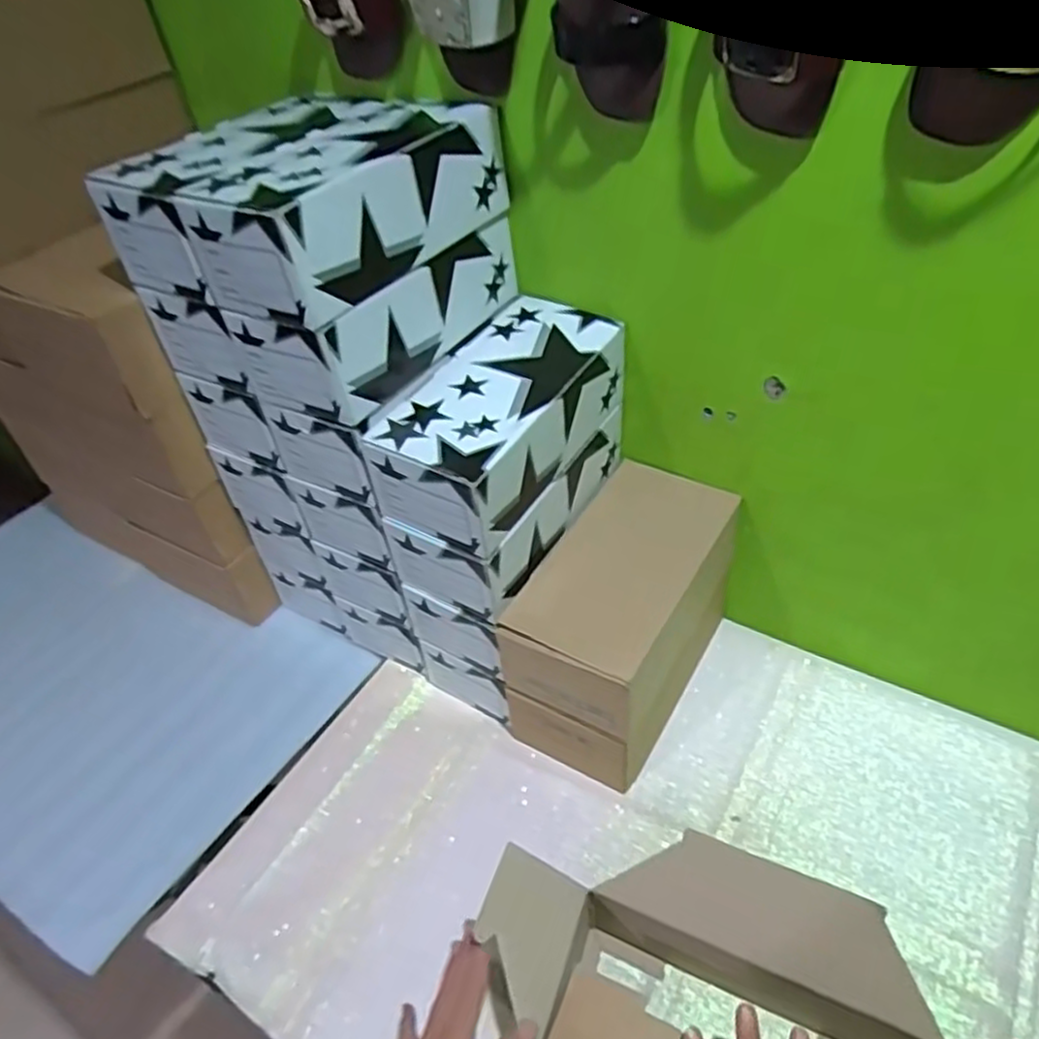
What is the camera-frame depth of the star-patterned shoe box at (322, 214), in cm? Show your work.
Edge pixels: (205, 281), (491, 107)
Actual span across the view: about 28.5 cm
Span in the image = sqrt((491 - 205)^2 + (281 - 107)^2) = 335 px
Focal length: about 750 px
Depth = focal length * actual span / span in the image = 750 * 28.5 / 335 = 63.8 cm
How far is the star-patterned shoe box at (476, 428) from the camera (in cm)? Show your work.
Edge pixels: (585, 312), (400, 522)
Actual span across the view: about 26.8 cm
Span in the image = sqrt((585 - 400)^2 + (522 - 312)^2) = 280 px
Depth = focal length * actual span / span in the image = 750 * 26.8 / 280 = 71.8 cm
